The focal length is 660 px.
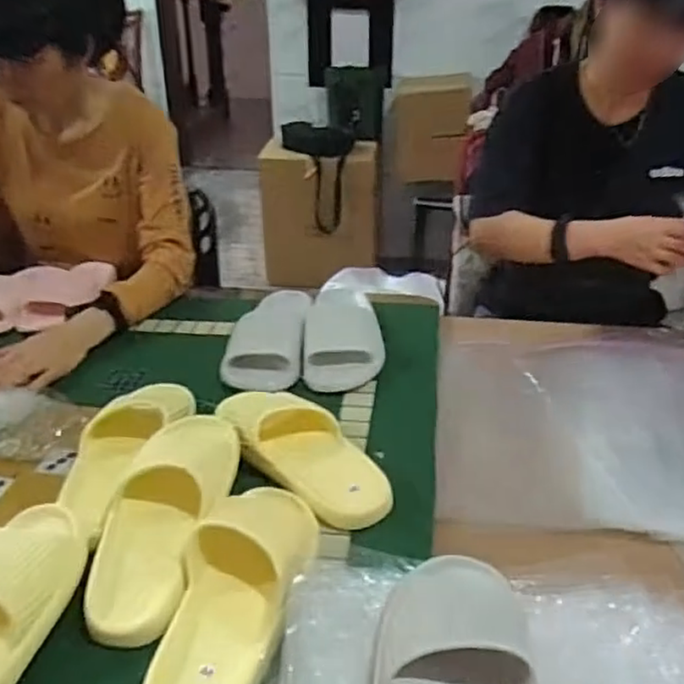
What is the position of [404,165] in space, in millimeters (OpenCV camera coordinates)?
(227, -643, 2404)

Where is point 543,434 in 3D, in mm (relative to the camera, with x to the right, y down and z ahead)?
(234, 108, 766)

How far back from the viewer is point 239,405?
2.527 feet

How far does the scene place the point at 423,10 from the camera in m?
2.177

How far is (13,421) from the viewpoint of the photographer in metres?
0.792

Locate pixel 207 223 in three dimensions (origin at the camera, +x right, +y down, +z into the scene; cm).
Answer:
(-26.4, -23.4, 129.9)

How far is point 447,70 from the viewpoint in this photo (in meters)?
2.278

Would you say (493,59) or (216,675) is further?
(493,59)

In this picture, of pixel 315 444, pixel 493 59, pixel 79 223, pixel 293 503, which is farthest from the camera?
pixel 493 59

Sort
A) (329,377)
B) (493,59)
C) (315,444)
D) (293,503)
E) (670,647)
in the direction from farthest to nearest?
(493,59) → (329,377) → (315,444) → (293,503) → (670,647)

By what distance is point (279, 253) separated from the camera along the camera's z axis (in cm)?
230.0

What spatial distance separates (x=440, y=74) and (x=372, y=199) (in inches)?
19.83

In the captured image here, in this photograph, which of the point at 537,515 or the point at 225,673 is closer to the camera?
the point at 225,673

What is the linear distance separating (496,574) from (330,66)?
6.867 feet

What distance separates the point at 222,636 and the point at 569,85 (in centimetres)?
91.4

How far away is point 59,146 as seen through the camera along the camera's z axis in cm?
106.4

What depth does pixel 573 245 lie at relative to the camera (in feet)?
3.163

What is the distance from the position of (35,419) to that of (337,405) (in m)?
0.367

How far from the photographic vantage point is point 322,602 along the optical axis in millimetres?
532

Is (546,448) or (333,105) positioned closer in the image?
(546,448)

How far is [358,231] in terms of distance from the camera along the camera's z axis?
2269mm

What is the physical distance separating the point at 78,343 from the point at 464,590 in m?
0.646

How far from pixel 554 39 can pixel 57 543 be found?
1.895 metres
